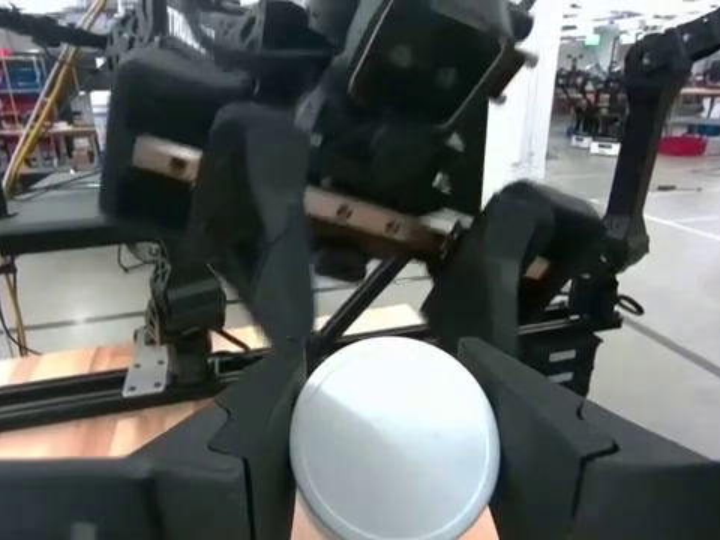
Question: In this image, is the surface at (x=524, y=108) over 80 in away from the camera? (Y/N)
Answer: Y

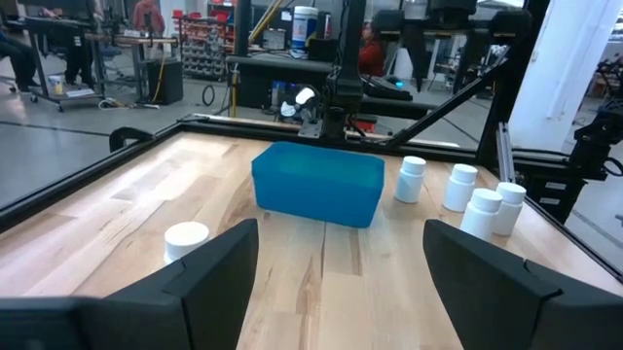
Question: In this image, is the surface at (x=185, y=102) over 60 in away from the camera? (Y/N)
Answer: Y

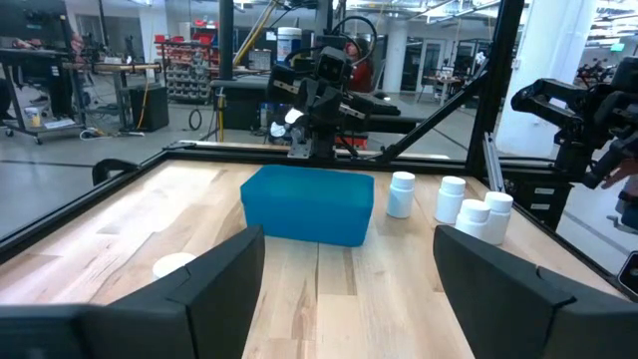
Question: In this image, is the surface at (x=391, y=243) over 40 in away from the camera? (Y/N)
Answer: N

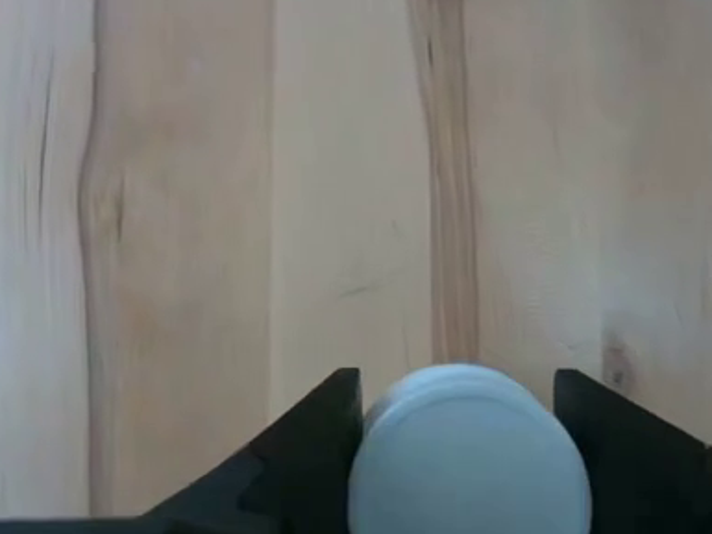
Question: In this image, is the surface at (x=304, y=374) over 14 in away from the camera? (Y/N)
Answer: N

